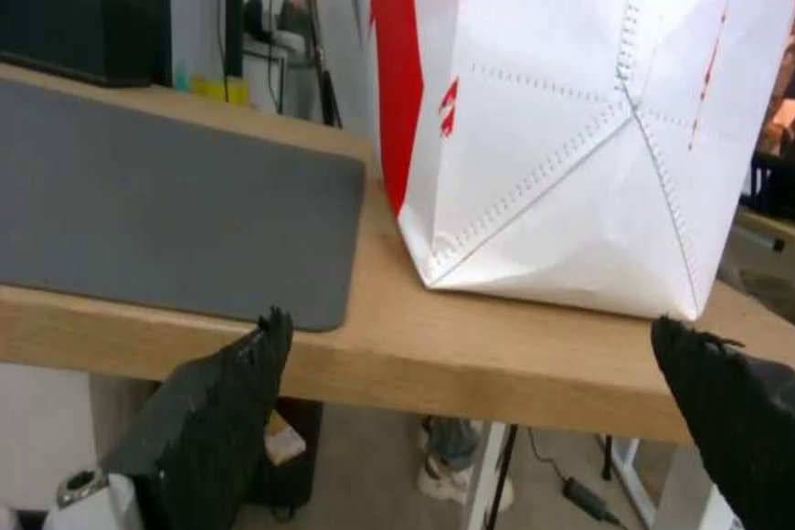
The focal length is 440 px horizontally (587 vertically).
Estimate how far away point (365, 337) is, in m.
0.200
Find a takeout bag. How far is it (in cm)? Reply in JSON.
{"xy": [565, 143], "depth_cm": 24.5}
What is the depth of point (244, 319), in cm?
19.2
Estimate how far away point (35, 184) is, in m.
0.264
